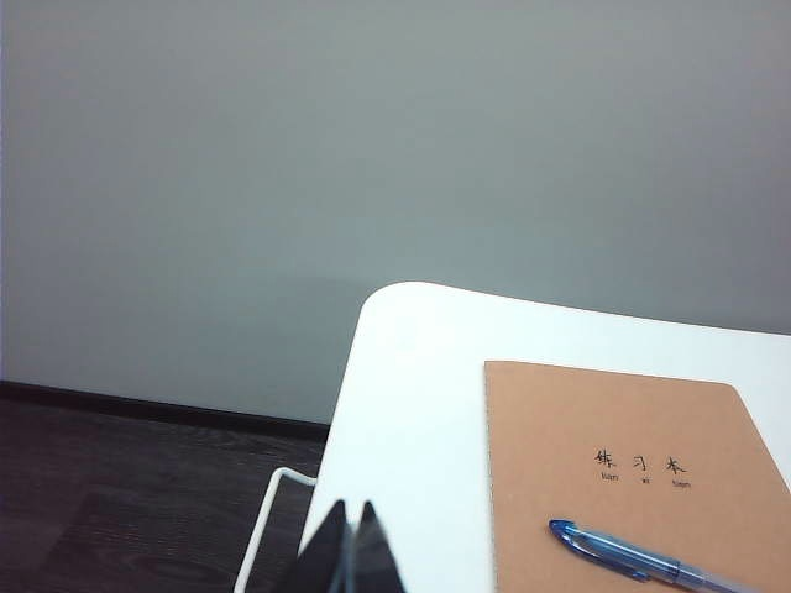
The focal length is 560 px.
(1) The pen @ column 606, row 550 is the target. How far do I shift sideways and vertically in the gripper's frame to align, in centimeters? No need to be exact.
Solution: The gripper should go 11cm right and 18cm down.
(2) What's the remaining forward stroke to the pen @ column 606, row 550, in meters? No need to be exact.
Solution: Approximately 0.13m.
